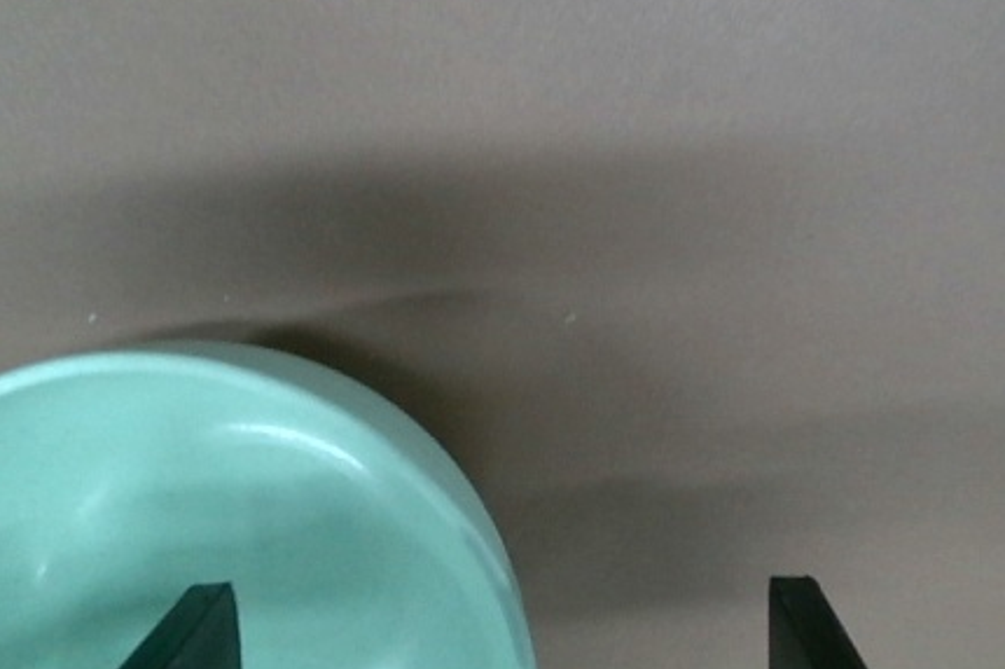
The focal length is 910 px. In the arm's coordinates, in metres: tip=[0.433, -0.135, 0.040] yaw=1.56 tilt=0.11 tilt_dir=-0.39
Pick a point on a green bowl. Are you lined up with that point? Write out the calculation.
Green bowl: at (26, 532)
Spot straight below the gripper: (506, 585)
Offset right in the image ~ -0.104 m
Offset up in the image ~ 0.000 m
Image right, in the arm's axes = (cos(yaw), sin(yaw)) = (cos(1.56), sin(1.56)) = (0.011, 1.000)
Image up, in the arm's axes = (-sin(yaw), cos(yaw)) = (-1.000, 0.011)
Move = offset right * image right + offset up * image up = -0.104 * (0.011, 1.000) + 0.000 * (-1.000, 0.011) = (-0.001, -0.104) m
Target = tip + move = (0.433, -0.135) + (-0.001, -0.104) = (0.432, -0.239) m
Length of the move = sqrt((-0.001)**2 + (-0.104)**2) = 0.104 m
Lined up (within 0.02 m)? 0.104 >= 0.02, so no
